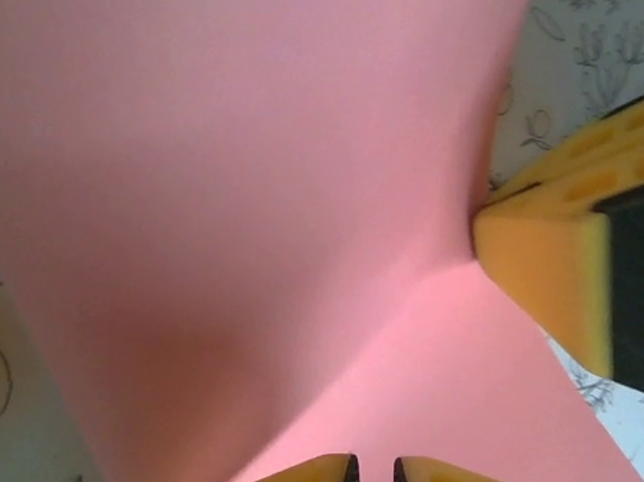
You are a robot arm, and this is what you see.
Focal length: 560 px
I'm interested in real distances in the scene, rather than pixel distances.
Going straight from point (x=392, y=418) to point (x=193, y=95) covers 8 centimeters.
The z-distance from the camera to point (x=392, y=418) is 12 centimeters.
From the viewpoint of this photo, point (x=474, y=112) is 12 centimeters away.
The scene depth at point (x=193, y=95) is 9 centimeters.
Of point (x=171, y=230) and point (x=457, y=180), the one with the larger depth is point (x=457, y=180).
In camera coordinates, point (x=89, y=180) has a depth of 8 centimeters.
